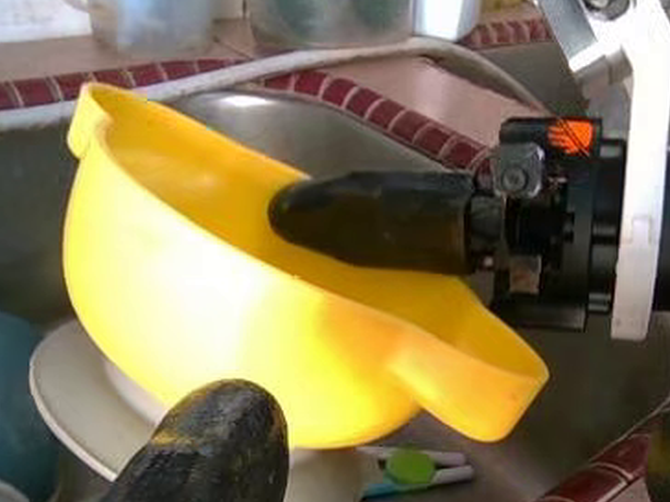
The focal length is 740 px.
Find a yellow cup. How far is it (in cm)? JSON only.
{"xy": [188, 293], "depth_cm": 15.5}
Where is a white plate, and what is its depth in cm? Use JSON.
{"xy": [100, 412], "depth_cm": 19.9}
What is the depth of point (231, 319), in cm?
15.4
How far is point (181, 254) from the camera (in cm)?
15.2
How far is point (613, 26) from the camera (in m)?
0.18
